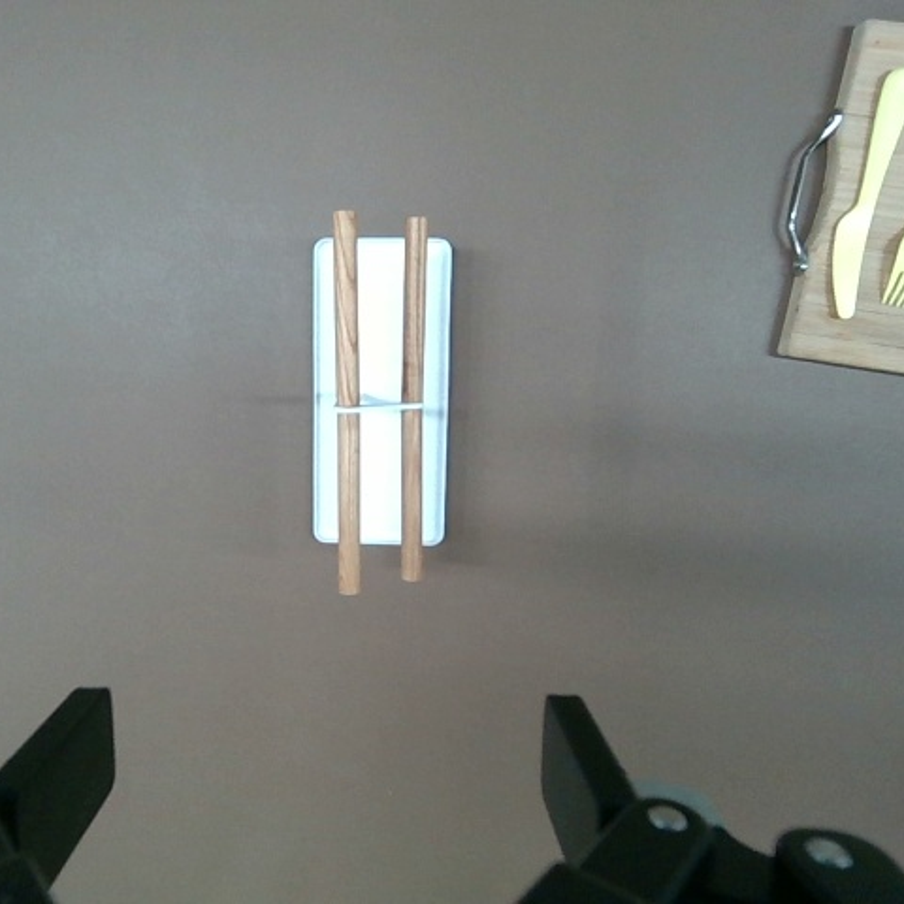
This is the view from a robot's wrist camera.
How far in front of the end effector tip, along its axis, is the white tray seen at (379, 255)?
40.6 centimeters.
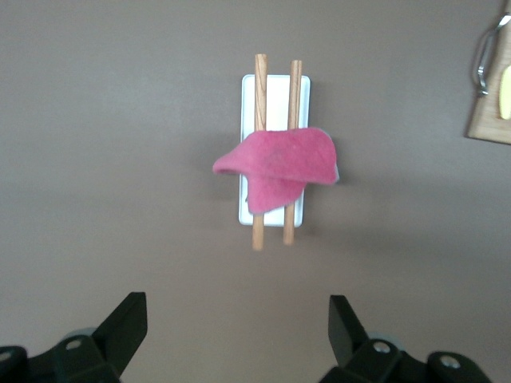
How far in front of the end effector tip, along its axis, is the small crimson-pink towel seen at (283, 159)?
22.6 centimeters.
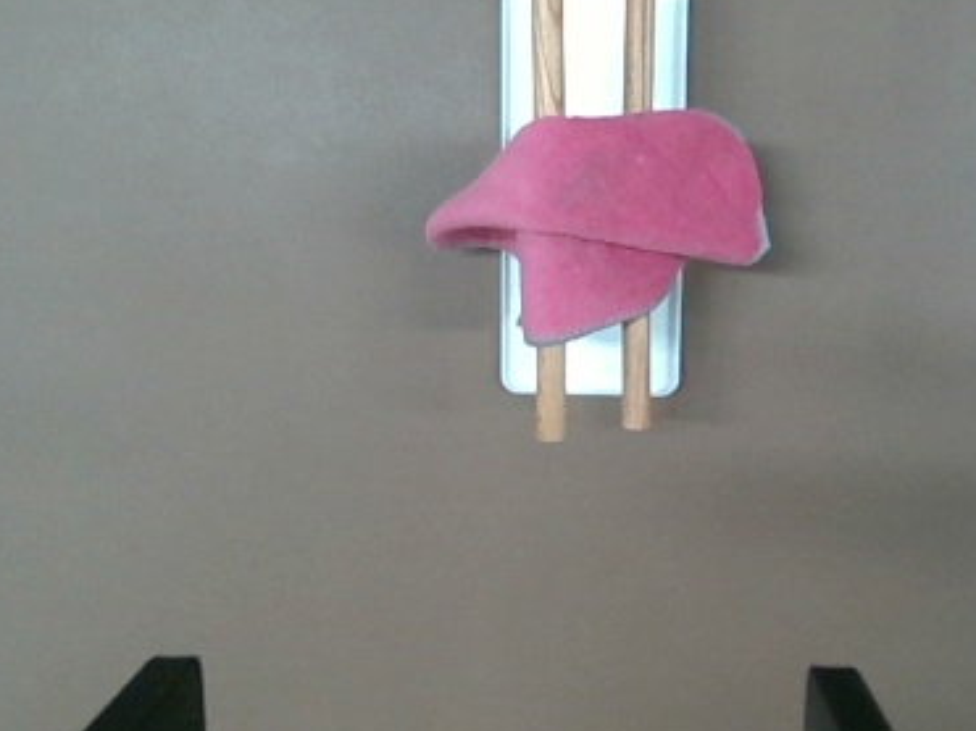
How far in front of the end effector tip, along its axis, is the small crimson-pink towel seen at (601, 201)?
31.8 centimeters.
